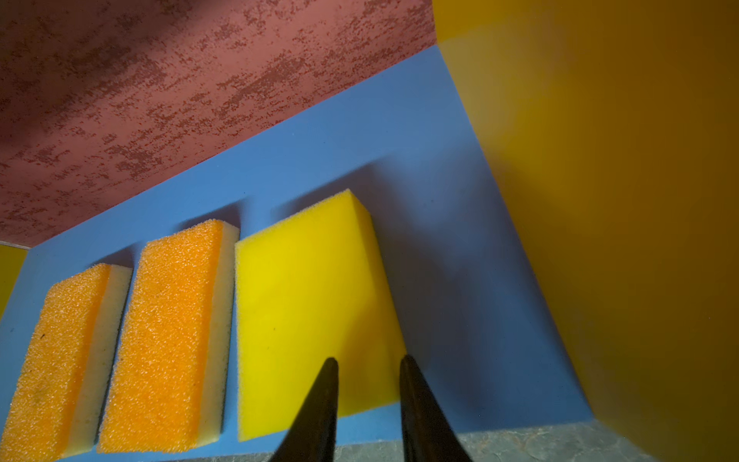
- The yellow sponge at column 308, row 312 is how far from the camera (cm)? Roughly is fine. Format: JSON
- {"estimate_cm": 11}
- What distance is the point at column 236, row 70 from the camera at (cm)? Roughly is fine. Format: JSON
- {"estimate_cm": 27}
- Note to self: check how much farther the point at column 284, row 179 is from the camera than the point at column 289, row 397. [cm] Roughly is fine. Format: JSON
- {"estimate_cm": 8}
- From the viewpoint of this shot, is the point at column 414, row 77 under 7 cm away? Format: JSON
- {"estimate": false}
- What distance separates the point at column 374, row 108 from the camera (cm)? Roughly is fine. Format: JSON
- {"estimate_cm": 17}
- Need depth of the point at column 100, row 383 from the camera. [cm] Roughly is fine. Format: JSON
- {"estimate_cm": 18}
